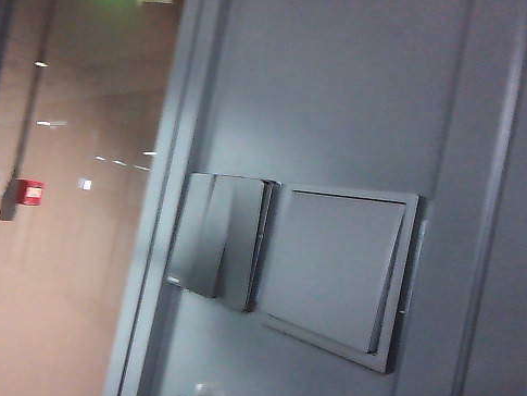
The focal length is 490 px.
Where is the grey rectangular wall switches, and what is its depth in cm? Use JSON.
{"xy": [291, 267], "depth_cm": 29.1}
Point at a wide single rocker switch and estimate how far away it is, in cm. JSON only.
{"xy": [336, 271], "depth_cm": 26.7}
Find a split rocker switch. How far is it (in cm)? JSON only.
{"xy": [216, 232], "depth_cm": 34.8}
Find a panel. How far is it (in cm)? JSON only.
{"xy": [342, 76], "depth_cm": 30.4}
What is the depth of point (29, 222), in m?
1.77
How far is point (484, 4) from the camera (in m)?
0.24
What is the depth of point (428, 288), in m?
0.23
